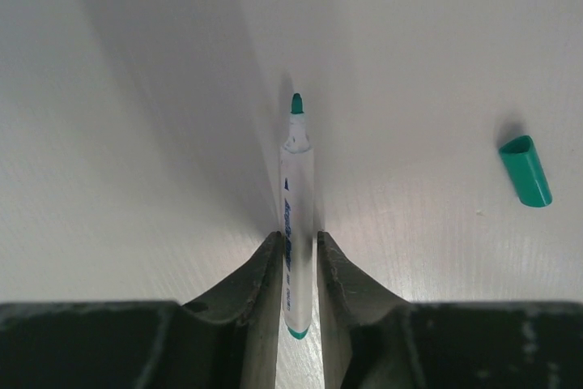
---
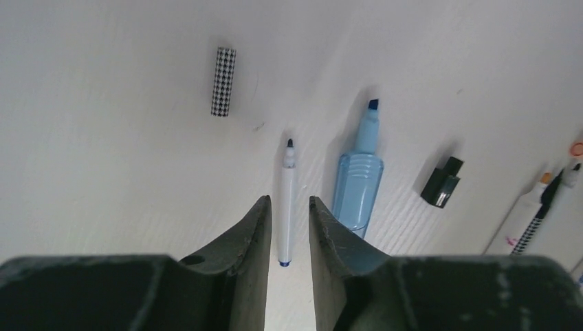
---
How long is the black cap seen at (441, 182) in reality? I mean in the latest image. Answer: around 3.3 cm
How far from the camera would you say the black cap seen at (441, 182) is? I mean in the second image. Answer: around 18.8 cm
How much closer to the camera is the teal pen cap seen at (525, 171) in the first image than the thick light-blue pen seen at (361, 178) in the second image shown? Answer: 3.8 cm
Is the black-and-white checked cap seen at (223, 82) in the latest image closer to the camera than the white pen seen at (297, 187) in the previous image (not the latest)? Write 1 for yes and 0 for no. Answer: 0
